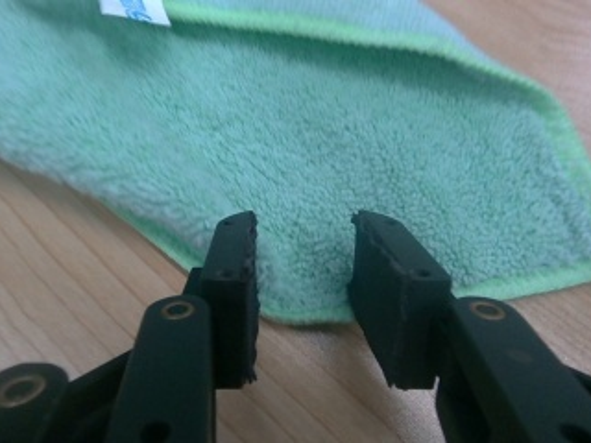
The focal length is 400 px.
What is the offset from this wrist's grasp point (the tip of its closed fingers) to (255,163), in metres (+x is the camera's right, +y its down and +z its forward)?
(-0.013, -0.023, 0.001)

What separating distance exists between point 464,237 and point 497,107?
1.79 inches

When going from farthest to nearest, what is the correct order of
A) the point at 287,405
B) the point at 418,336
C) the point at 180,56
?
the point at 180,56
the point at 287,405
the point at 418,336

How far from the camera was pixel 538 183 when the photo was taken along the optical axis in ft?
0.361

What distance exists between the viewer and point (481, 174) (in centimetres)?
11.1

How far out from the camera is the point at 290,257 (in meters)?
0.101

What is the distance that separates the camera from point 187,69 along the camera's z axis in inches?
5.22

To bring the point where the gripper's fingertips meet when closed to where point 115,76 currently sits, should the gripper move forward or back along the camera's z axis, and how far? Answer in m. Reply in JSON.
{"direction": "forward", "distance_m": 0.020}

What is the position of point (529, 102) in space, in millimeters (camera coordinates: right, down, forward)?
(69, -35, 123)

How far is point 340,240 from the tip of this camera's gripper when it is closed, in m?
0.013

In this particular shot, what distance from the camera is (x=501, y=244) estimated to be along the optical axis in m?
0.103

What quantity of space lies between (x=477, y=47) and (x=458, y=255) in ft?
0.297

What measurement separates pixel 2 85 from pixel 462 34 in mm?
167

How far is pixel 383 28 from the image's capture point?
134 millimetres

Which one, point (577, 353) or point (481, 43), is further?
point (481, 43)

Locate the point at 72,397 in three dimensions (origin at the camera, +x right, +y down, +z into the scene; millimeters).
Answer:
(-32, 26, 56)

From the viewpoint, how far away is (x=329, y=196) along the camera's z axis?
10.9 centimetres

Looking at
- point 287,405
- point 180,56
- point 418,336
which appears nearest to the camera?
point 418,336

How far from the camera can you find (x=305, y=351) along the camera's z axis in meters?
0.112

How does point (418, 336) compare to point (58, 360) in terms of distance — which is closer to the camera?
point (418, 336)

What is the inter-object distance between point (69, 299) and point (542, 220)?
13.3cm

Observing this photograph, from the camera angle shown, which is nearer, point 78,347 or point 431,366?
point 431,366

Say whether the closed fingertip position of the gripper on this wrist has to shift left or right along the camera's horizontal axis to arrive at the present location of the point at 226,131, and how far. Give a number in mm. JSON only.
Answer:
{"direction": "left", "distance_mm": 23}

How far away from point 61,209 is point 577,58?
186 mm

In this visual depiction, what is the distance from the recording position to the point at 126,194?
106mm

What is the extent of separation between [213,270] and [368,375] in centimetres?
6.1

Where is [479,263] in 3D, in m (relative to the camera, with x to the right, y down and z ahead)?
(0.045, 0.010, 0.101)
